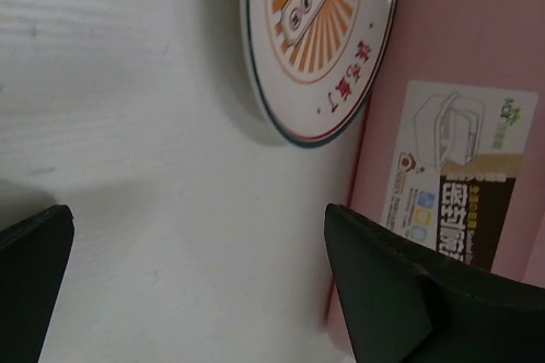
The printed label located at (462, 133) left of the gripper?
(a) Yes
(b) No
b
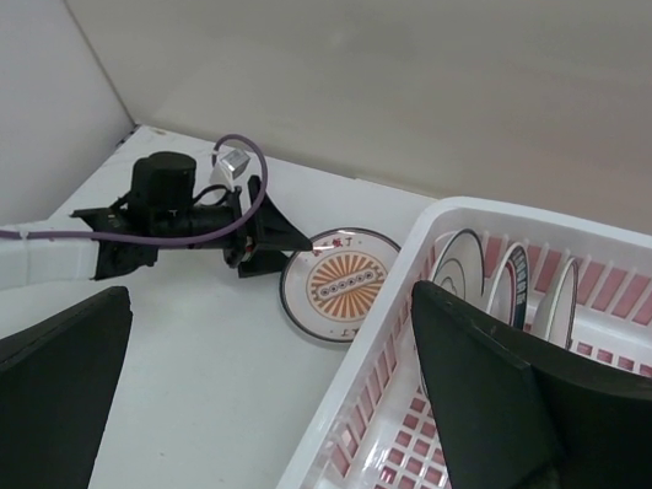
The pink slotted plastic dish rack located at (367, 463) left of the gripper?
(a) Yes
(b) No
b
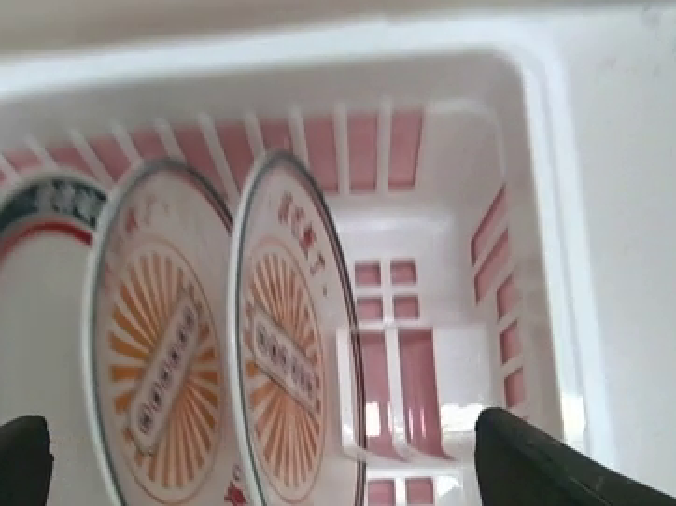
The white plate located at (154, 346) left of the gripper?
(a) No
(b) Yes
b
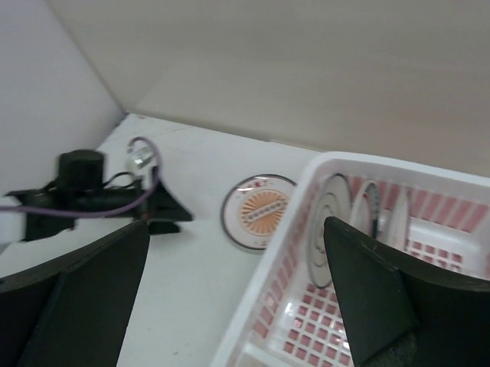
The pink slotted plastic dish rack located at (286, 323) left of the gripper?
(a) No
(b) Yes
a
